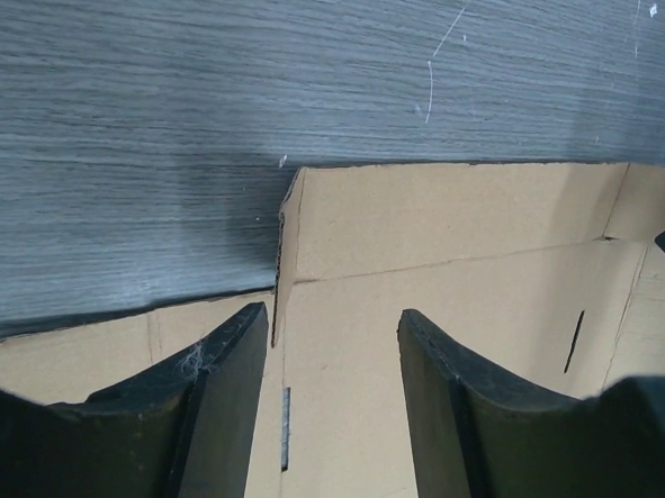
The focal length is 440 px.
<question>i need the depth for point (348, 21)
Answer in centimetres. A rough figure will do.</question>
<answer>Roughly 19 centimetres from the viewpoint.</answer>
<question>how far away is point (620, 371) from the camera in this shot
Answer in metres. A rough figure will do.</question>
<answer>Point (620, 371) sits about 0.42 metres away.</answer>
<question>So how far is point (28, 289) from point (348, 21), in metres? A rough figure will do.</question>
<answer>roughly 0.17 metres</answer>
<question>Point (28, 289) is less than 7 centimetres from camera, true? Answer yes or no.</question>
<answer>No.</answer>
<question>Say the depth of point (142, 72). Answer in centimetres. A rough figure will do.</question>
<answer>16 centimetres from the camera.</answer>
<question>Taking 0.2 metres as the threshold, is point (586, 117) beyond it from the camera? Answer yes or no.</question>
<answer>Yes.</answer>
